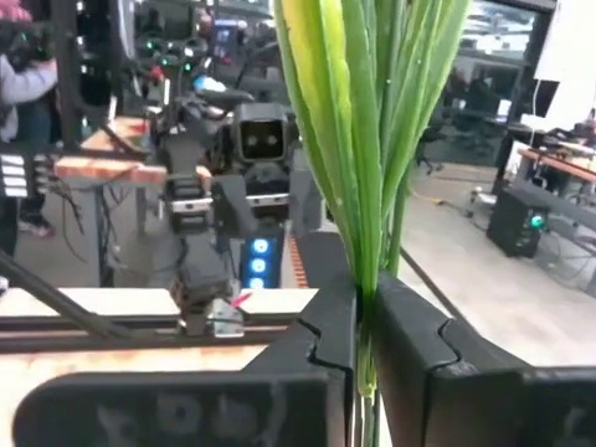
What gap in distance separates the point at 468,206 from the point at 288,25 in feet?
15.431

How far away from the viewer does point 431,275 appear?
2.912 meters

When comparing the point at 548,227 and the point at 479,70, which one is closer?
the point at 548,227

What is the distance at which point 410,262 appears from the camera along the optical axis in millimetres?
3072

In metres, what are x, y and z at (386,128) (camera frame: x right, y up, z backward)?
(0.021, 0.022, -0.091)

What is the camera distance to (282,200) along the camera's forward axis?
374 mm

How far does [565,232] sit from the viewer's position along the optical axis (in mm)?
3197

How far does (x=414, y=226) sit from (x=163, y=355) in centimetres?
332.7

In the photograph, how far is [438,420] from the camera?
0.054 meters

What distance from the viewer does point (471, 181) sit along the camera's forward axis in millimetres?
5248

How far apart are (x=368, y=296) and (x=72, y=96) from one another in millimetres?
1953

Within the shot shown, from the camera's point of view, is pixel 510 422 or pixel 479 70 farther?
pixel 479 70

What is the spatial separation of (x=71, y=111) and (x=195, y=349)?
1.430 meters

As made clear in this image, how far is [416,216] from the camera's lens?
399.1 centimetres

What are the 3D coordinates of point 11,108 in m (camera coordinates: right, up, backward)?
(-1.101, 0.445, -1.639)

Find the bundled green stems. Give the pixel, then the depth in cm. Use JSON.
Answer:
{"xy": [364, 292], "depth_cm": 9.4}

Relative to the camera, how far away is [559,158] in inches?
127.01

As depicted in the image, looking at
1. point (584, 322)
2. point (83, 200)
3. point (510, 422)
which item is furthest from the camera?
point (584, 322)
